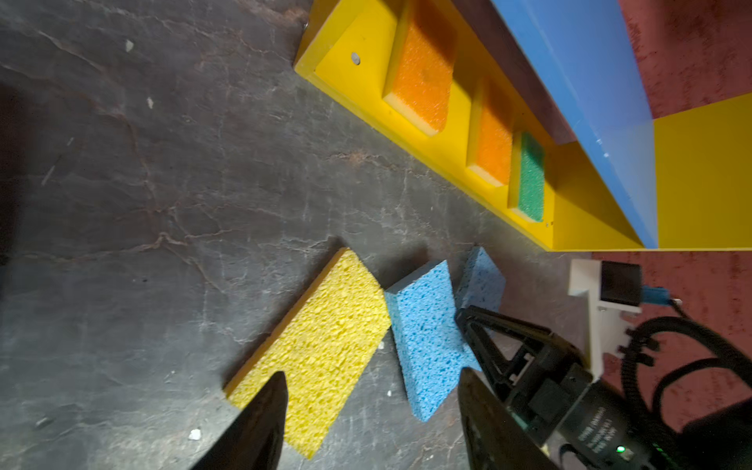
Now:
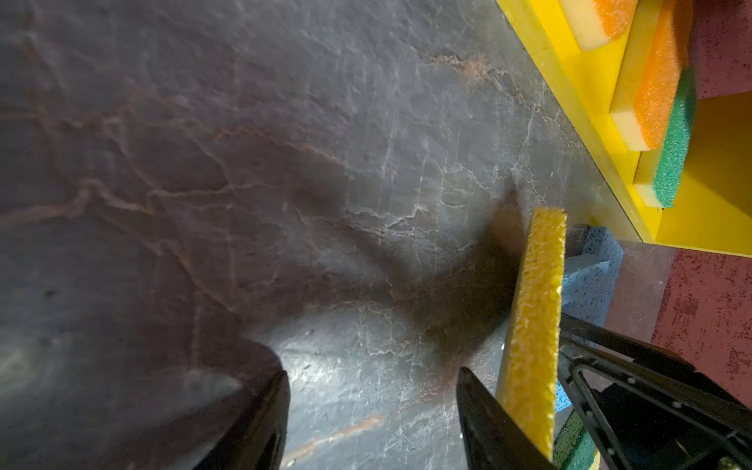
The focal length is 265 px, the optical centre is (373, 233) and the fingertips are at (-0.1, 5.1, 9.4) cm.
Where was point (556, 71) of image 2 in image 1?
[413, 150]
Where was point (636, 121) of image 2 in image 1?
[483, 169]
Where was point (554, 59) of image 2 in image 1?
[407, 144]
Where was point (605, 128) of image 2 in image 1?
[466, 176]
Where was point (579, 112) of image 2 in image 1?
[438, 169]
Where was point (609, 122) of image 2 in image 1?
[468, 172]
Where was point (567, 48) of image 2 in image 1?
[416, 137]
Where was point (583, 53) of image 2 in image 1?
[430, 138]
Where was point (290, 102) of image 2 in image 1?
[249, 190]
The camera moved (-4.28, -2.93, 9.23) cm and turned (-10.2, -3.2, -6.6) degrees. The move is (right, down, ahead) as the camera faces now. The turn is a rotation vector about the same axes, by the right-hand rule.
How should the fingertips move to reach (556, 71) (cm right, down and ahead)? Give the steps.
In image 1: (413, 150)
Lens distortion: small
Without the rotation = (413, 150) rotated by (10.2, 3.2, 6.6) degrees = (445, 100)
Shift in x = 445 - 556 = -111 px
Pixels from centre = 445 - 373 = 72 px
Depth = (focal length · move right - pixels from centre · move ahead) / shift = (265 · (-4.28) - 72 · 9.23) / (-111) = (-1134.2 - 664.56) / (-111) = -1798.76 / (-111) = 16.2 cm
Right of the camera ≈ 11.2 cm
Down from the camera ≈ -9.3 cm
From the fingertips = (right, down, depth) - fingertips = (11.2, -9.3, 16.2) - (-0.1, 5.1, 9.4) = (11.3, -14.4, 6.8) cm
Between the fingers? no
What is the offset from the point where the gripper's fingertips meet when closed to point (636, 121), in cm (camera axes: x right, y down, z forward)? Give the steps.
In image 1: (483, 169)
Lens distortion: small
Without the rotation = (483, 169) rotated by (10.2, 3.2, 6.6) degrees = (518, 129)
Shift in x = 518 - 636 = -118 px
Pixels from centre = 518 - 373 = 145 px
Depth = (focal length · move right - pixels from centre · move ahead) / shift = (265 · (-4.28) - 145 · 9.23) / (-118) = (-1134.2 - 1338.35) / (-118) = -2472.55 / (-118) = 21.0 cm
Right of the camera ≈ 21.0 cm
Down from the camera ≈ -8.3 cm
From the fingertips = (right, down, depth) - fingertips = (21.0, -8.3, 21.0) - (-0.1, 5.1, 9.4) = (21.1, -13.4, 11.6) cm
Between the fingers? no
